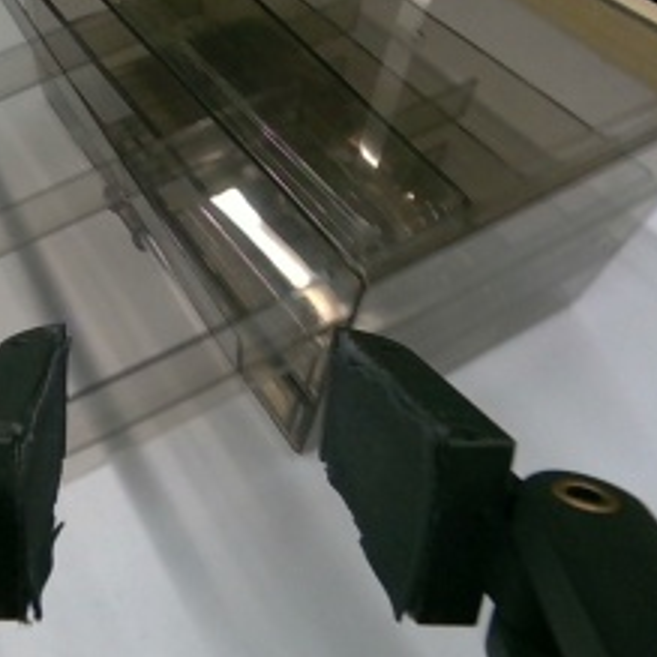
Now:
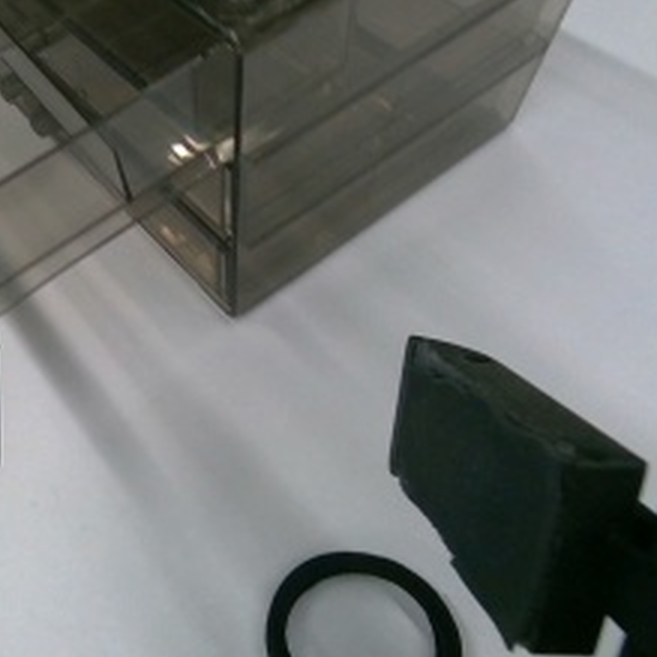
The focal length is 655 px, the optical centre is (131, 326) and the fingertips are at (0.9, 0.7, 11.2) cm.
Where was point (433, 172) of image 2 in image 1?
[502, 337]
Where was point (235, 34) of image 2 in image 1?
[363, 269]
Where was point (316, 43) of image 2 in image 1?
[430, 270]
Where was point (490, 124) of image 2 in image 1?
[560, 302]
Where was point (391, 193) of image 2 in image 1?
[463, 354]
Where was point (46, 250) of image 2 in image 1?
[160, 405]
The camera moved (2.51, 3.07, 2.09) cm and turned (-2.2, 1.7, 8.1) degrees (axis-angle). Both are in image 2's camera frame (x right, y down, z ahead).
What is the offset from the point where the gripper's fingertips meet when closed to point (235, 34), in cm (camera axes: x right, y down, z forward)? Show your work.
In image 1: (363, 269)
Lens distortion: small
With the camera's turn undone = (363, 269) rotated by (2.2, -1.7, -8.1) degrees = (330, 214)
Parallax in y = 214 − 34 = 180 px
Pixels from centre = 214 − 326 = -112 px
Depth = (focal length × move down − pixels from centre × move ahead) / parallax = (655 × 3.07 − (-112) × 2.09) / 180 = (2010.85 − (-234.08)) / 180 = 2244.93 / 180 = 12.5 cm
Right of the camera = (x − centre x) × depth / focal length = (235 − 131) × 12.5 / 655 = 2.0 cm
Down from the camera = (y − centre y) × depth / focal length = (34 − 326) × 12.5 / 655 = -5.6 cm
Offset = (right, down, depth) − fingertips = (2.0, -5.6, 12.5) − (0.9, 0.7, 11.2) = (1.1, -6.3, 1.3) cm
Is that point where the fingertips would close? no
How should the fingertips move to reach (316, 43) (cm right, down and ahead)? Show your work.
In image 1: (430, 270)
Lens distortion: small
With the camera's turn undone = (430, 270) rotated by (2.2, -1.7, -8.1) degrees = (396, 206)
Parallax in y = 206 − 43 = 163 px
Pixels from centre = 206 − 326 = -120 px
Depth = (focal length × move down − pixels from centre × move ahead) / parallax = (655 × 3.07 − (-120) × 2.09) / 163 = (2010.85 − (-250.8)) / 163 = 2261.65 / 163 = 13.9 cm
Right of the camera = (x − centre x) × depth / focal length = (316 − 131) × 13.9 / 655 = 3.9 cm
Down from the camera = (y − centre y) × depth / focal length = (43 − 326) × 13.9 / 655 = -6.0 cm
Offset = (right, down, depth) − fingertips = (3.9, -6.0, 13.9) − (0.9, 0.7, 11.2) = (3.0, -6.7, 2.7) cm
Is that point where the fingertips would close? no
